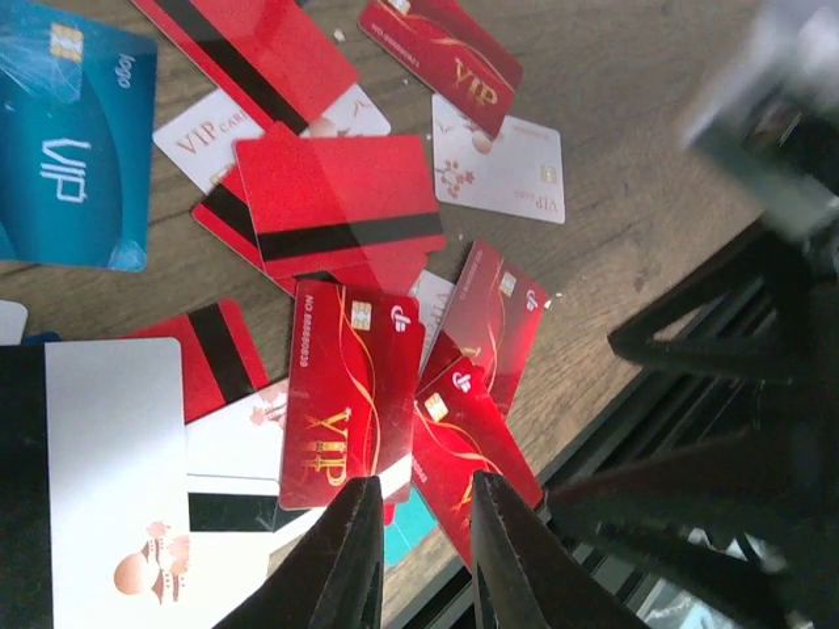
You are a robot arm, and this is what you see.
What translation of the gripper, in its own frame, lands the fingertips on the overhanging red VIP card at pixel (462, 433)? Right: 1.6 cm / down: 7.2 cm / forward: 11.6 cm
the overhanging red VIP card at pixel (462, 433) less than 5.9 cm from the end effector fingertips No
